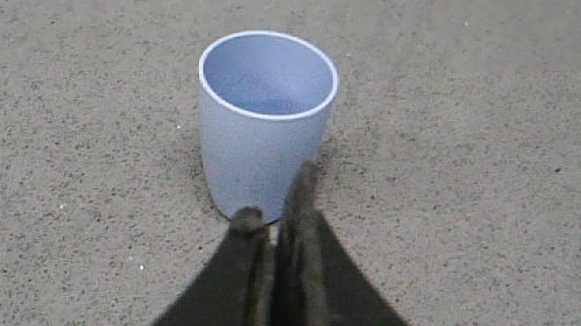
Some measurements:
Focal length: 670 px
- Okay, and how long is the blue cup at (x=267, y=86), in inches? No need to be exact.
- About 5 inches
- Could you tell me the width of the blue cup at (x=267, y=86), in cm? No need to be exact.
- About 7 centimeters
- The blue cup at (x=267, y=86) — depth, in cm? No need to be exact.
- About 42 centimeters
